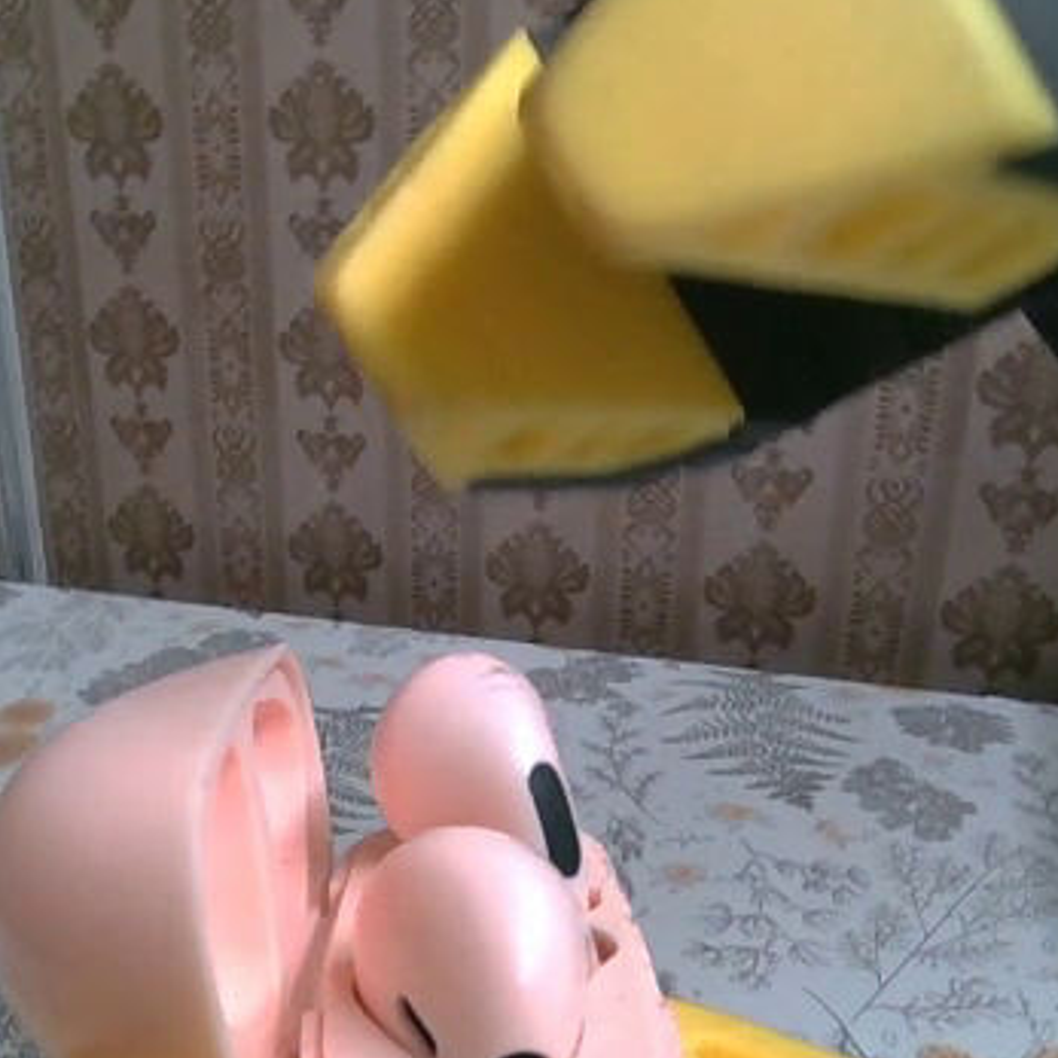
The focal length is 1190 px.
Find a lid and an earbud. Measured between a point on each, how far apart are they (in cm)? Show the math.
Lid: pixel (160, 846), depth ≈ 5.7 cm
Earbud: pixel (471, 937), depth ≈ 5.9 cm
Difference across the image ≈ 1.6 cm
Depth difference = 5.9 − 5.7 = 0.2 cm
Straight-line distance = √(difference across the image² + depth difference²) = √(1.6² + 0.2²) = 1.6 cm
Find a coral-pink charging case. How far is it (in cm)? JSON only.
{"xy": [172, 916], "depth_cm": 5.5}
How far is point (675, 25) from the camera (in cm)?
9.2
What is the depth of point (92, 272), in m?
0.79
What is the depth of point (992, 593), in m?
0.69
